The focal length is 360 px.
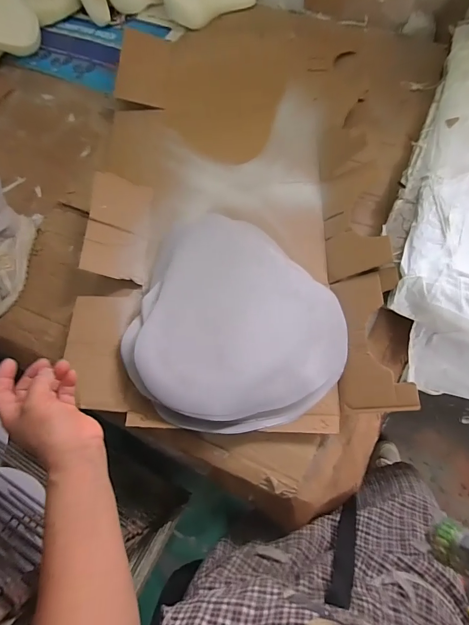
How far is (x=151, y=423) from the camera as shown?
588mm

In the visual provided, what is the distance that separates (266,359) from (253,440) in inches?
5.28

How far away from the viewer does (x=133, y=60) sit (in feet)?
3.016

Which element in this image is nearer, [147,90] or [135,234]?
[135,234]

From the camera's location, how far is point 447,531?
240 mm

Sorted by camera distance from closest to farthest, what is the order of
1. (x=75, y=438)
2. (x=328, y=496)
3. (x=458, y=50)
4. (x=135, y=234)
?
(x=75, y=438) < (x=328, y=496) < (x=135, y=234) < (x=458, y=50)

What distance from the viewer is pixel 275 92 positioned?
2.847ft

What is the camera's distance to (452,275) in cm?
57.5

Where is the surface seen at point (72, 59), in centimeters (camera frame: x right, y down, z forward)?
(-44.3, -68.8, 101.1)

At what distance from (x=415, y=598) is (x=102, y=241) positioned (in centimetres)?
75.4

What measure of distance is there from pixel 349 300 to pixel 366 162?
11.17 inches

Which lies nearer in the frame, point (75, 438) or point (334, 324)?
point (75, 438)

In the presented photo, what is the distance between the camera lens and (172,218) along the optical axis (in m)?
0.759

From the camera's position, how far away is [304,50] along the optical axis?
0.911 meters

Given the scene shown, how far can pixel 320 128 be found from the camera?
808 mm

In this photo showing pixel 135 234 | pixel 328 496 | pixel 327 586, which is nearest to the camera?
pixel 327 586

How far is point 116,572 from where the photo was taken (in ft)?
1.007

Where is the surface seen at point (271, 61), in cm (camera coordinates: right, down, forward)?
(9.1, -61.3, 90.7)

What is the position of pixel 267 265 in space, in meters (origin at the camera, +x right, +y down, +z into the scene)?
(0.059, -0.081, 0.638)

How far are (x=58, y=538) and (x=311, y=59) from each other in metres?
1.059

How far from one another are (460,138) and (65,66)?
997 millimetres

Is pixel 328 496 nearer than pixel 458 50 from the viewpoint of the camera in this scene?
Yes

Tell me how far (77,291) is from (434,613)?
0.779 meters
